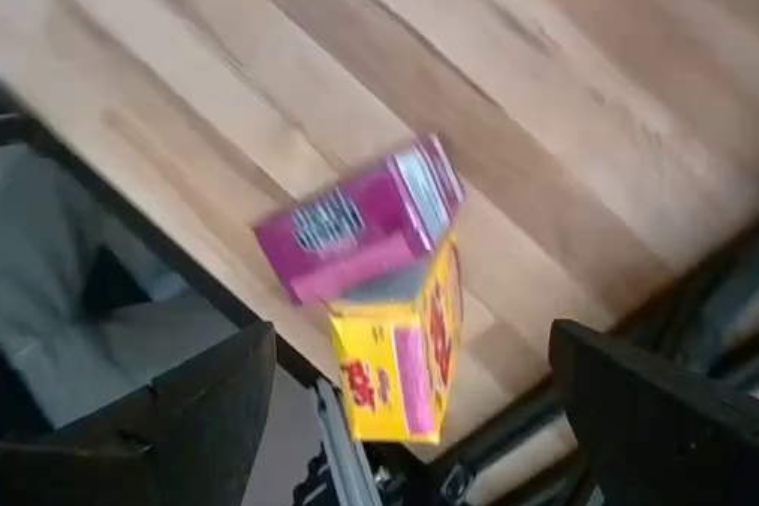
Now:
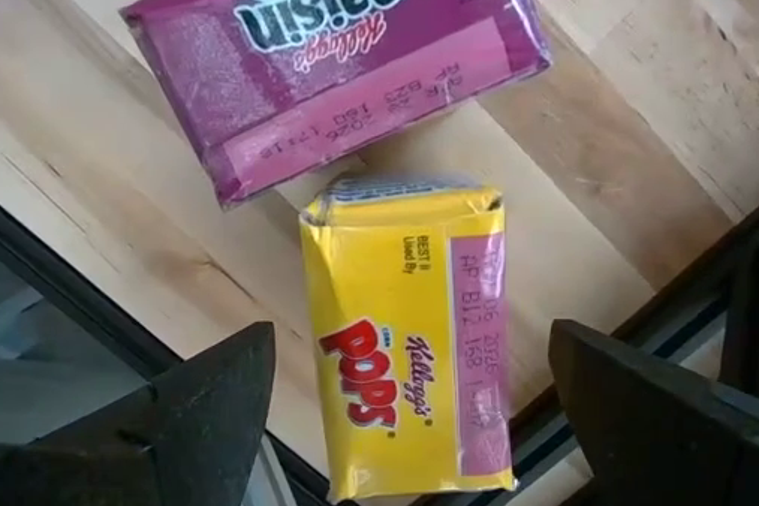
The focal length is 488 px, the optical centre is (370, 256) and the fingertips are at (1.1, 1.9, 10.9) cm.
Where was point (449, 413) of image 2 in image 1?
[399, 405]
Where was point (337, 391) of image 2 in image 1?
[348, 389]
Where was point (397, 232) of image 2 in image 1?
[369, 322]
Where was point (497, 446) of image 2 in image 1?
[425, 421]
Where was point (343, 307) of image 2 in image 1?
[347, 352]
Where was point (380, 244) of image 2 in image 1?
[363, 327]
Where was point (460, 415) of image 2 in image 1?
[404, 406]
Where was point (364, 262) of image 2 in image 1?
[356, 334]
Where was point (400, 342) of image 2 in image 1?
[374, 370]
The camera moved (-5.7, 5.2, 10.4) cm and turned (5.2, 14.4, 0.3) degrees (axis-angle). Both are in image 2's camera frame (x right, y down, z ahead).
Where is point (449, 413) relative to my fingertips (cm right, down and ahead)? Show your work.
In image 1: (399, 405)
Lens distortion: small
Corrected for the turn = (399, 405) rotated by (-5.2, -14.4, -0.3) degrees = (275, 458)
Shift in x = 275 - 449 = -174 px
Pixels from centre = 275 - 370 = -95 px
Depth = (focal length · move right - pixels from centre · move ahead) / shift = (488 · (-5.7) - (-95) · 10.4) / (-174) = (-2781.6 - (-988)) / (-174) = -1793.6 / (-174) = 10.3 cm
Right of the camera = (x - centre x) · depth / focal length = (449 - 370) · 10.3 / 488 = 1.7 cm
Down from the camera = (y - centre y) · depth / focal length = (413 - 256) · 10.3 / 488 = 3.3 cm
Offset = (right, down, depth) - fingertips = (1.7, 3.3, 10.3) - (1.1, 1.9, 10.9) = (0.6, 1.4, -0.6) cm
Between the fingers? maybe
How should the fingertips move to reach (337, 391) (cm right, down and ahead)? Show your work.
In image 1: (348, 389)
Lens distortion: small
Corrected for the turn = (348, 389) rotated by (-5.2, -14.4, -0.3) degrees = (219, 446)
Shift in x = 219 - 337 = -118 px
Pixels from centre = 219 - 370 = -151 px
Depth = (focal length · move right - pixels from centre · move ahead) / shift = (488 · (-5.7) - (-151) · 10.4) / (-118) = (-2781.6 - (-1570.4)) / (-118) = -1211.2 / (-118) = 10.3 cm
Right of the camera = (x - centre x) · depth / focal length = (337 - 370) · 10.3 / 488 = -0.7 cm
Down from the camera = (y - centre y) · depth / focal length = (391 - 256) · 10.3 / 488 = 2.8 cm
Offset = (right, down, depth) - fingertips = (-0.7, 2.8, 10.3) - (1.1, 1.9, 10.9) = (-1.8, 0.9, -0.6) cm
Between the fingers? yes
